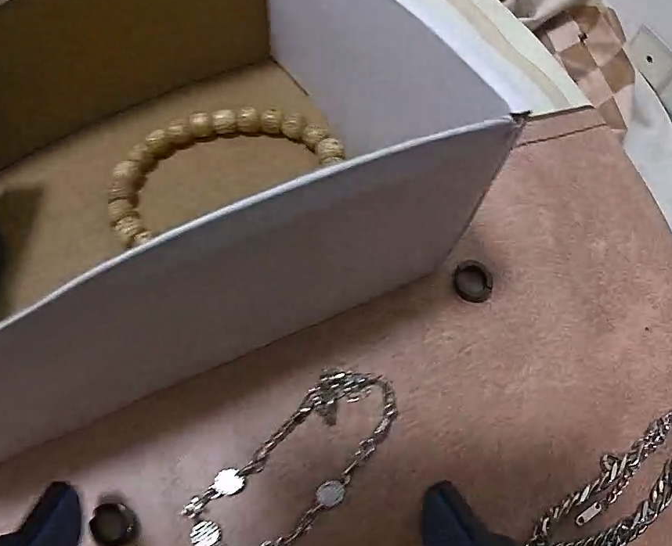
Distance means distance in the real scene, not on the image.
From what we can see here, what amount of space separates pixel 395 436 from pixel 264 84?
0.459 feet

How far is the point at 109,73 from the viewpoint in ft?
0.51

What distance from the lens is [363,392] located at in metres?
0.13

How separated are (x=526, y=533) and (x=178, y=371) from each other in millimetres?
111

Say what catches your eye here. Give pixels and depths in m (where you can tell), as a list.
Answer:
- wooden bead bracelet [215,159]
- thin silver bracelet [298,495]
- small black ring [113,524]
- white box [121,339]: 0.087 m

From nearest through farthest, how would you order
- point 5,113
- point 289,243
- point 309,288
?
point 289,243 < point 309,288 < point 5,113

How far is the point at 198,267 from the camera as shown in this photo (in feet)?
0.26

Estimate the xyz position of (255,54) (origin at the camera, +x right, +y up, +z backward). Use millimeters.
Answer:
(-29, 93, -185)

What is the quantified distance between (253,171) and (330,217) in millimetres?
81

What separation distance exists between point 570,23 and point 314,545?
2.313 feet

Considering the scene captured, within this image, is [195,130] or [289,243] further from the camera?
[195,130]

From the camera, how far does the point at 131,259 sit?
6.7cm

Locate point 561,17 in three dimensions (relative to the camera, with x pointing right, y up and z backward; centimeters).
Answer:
(33.0, 36.8, -55.6)

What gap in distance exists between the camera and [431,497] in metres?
0.10

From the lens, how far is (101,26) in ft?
0.45

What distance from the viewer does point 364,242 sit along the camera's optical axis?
10.7 cm

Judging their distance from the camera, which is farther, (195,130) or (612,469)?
(195,130)

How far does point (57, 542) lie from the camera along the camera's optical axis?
7.6 centimetres
